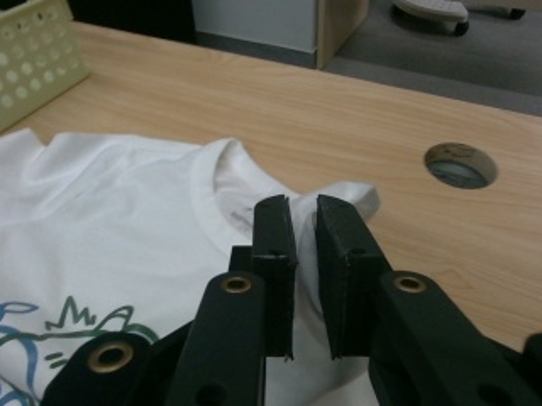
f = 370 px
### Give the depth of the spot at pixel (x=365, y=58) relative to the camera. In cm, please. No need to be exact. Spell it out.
one hundred fifty-three centimetres

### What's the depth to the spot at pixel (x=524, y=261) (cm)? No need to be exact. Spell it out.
twenty-one centimetres

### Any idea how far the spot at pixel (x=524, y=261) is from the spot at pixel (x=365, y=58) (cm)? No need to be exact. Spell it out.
one hundred forty-eight centimetres

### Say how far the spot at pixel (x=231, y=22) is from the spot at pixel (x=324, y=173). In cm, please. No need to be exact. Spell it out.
one hundred forty-eight centimetres

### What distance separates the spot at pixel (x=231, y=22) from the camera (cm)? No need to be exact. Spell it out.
one hundred fifty-four centimetres

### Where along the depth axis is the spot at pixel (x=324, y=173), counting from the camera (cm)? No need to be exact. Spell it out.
twenty-six centimetres

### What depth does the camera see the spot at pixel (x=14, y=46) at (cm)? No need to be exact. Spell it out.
thirty centimetres

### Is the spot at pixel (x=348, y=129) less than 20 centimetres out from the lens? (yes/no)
no

